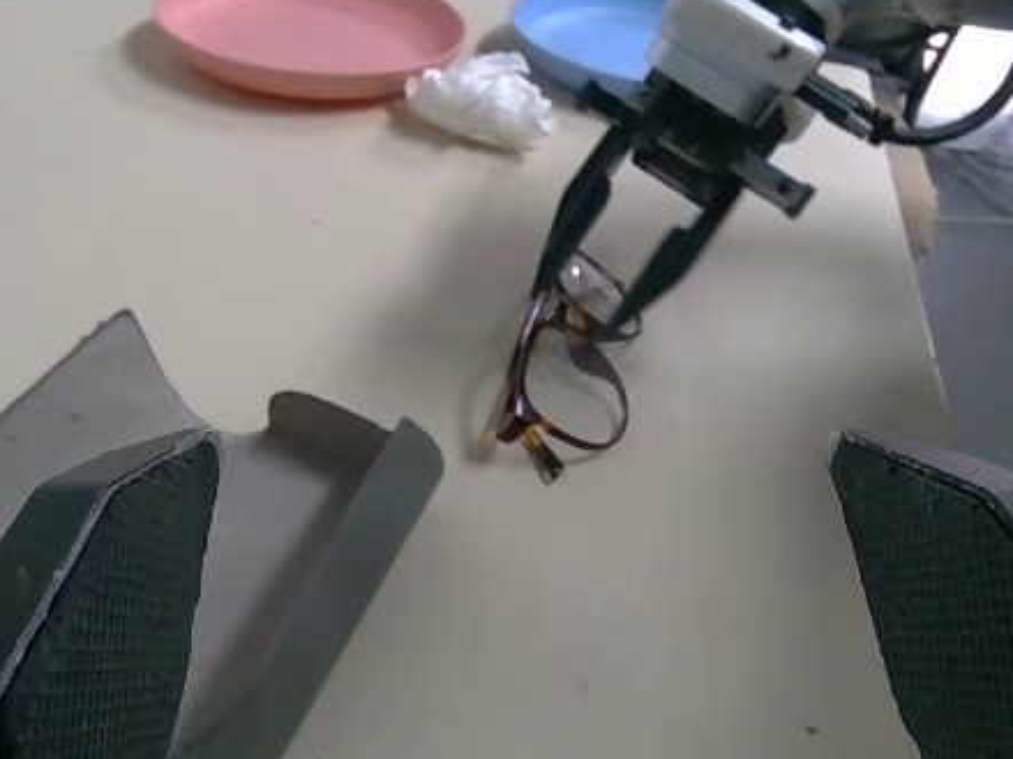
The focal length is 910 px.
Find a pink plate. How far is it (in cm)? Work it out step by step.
Pixel: (305, 31)
Endpoints: (156, 16), (457, 46)
Apparent size = sqrt((457 - 156)**2 + (46 - 16)**2) = 302 px
Actual size ~ 18.2 cm
Depth = focal length * actual size / apparent size = 910 * 18.2 / 302 = 54.8 cm
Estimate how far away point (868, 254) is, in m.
0.436
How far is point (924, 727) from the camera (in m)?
0.082
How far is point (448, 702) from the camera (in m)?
0.230
